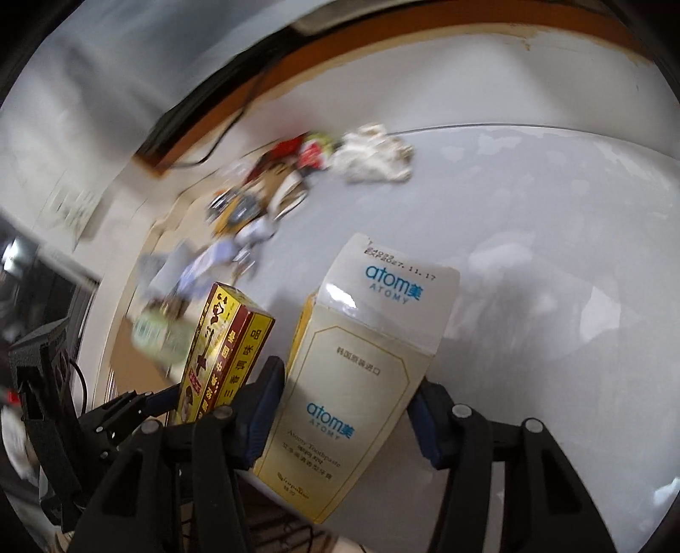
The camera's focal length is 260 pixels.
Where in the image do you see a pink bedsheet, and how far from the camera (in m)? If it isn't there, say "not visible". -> not visible
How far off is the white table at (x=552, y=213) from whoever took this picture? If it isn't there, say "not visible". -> 0.14 m
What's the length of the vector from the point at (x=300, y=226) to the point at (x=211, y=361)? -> 0.17 m
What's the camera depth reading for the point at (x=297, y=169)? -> 0.29 m
